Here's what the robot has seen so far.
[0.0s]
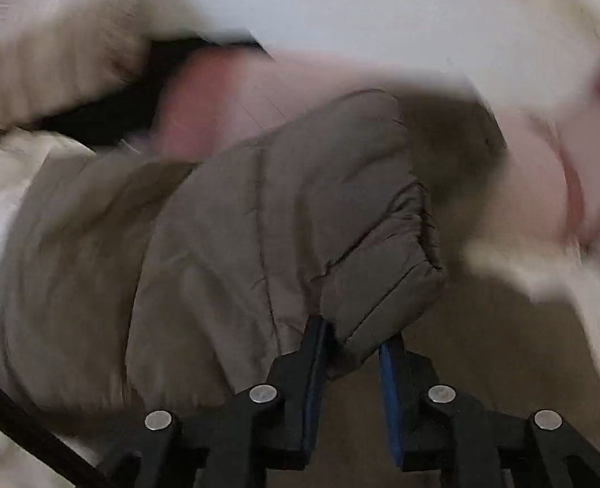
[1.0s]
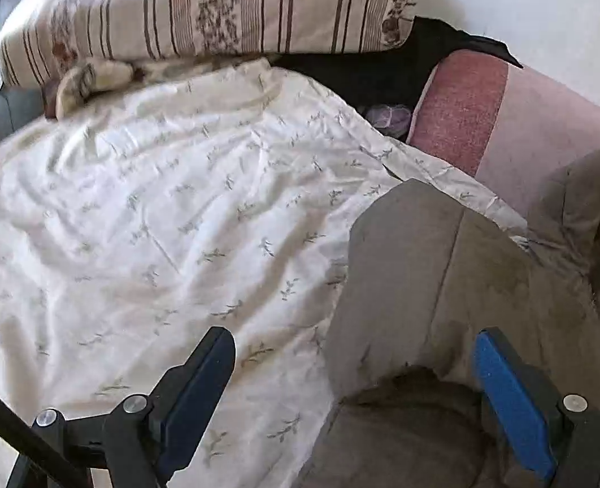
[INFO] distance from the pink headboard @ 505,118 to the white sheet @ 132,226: 47.0 cm
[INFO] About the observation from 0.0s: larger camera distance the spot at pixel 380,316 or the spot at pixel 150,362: the spot at pixel 150,362
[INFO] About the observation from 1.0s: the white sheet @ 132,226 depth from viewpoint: 30.9 cm
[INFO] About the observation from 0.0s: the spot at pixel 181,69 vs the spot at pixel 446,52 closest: the spot at pixel 181,69
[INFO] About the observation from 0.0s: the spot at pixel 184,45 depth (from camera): 51.6 cm
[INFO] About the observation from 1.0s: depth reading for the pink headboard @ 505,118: 39.0 cm
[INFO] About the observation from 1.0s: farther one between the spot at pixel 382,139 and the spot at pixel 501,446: the spot at pixel 382,139
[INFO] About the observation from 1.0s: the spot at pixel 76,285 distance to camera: 24.8 cm
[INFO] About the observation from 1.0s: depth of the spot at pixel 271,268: 30.2 cm
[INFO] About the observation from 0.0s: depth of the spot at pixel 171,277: 16.4 cm
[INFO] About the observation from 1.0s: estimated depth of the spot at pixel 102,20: 38.9 cm
